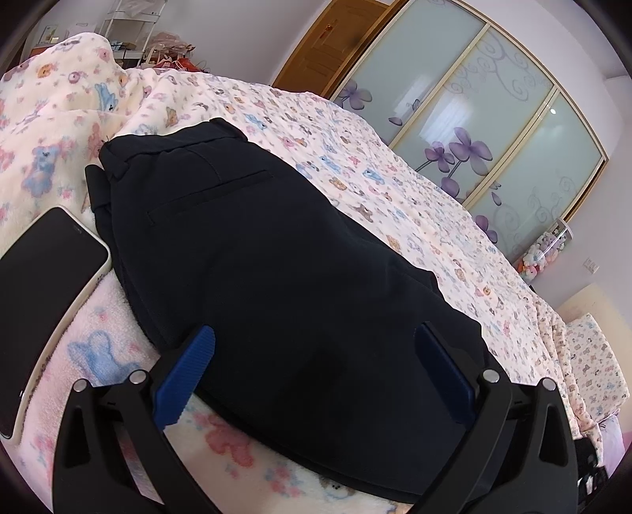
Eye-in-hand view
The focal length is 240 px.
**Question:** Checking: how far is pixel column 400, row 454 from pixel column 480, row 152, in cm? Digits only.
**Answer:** 222.2

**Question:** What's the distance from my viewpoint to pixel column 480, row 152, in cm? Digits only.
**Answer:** 155.9

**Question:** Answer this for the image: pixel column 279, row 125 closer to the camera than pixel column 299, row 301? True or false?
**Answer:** False

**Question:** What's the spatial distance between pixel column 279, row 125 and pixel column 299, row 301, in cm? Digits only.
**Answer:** 38.5

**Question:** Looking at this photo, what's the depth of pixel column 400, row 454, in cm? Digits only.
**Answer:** 10.4

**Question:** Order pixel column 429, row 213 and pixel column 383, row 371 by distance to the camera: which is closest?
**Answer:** pixel column 383, row 371

